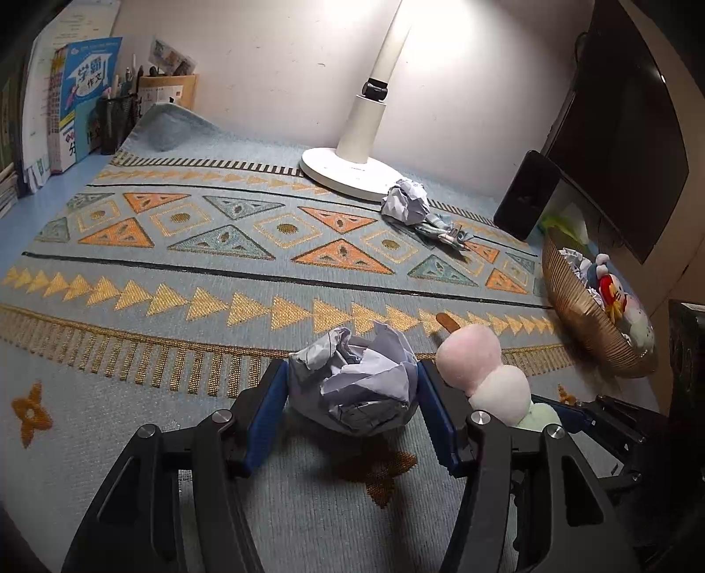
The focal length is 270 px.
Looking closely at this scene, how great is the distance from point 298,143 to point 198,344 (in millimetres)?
370

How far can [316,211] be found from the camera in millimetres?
255

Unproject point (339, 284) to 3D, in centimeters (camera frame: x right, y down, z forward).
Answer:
(-0.7, -0.7, 19.3)

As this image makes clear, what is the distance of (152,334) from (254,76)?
387 mm

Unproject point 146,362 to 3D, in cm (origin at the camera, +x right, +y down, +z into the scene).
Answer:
(-10.5, 3.5, 10.8)

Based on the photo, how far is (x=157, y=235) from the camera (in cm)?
17.1

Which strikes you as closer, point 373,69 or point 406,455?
point 406,455

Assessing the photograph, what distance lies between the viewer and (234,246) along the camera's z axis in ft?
0.61

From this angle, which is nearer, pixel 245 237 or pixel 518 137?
pixel 245 237

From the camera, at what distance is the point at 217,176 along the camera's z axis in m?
0.26

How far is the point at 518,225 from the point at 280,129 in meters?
0.43

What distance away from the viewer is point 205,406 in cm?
10.7

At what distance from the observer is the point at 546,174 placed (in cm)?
33.4

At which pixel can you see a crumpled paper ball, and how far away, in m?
[352,388], 0.089 m

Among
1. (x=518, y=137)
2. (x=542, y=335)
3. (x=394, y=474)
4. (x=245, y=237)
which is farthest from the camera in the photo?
(x=518, y=137)

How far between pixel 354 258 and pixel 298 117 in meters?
0.29

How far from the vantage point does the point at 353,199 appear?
0.975 ft

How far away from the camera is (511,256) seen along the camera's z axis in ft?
1.12
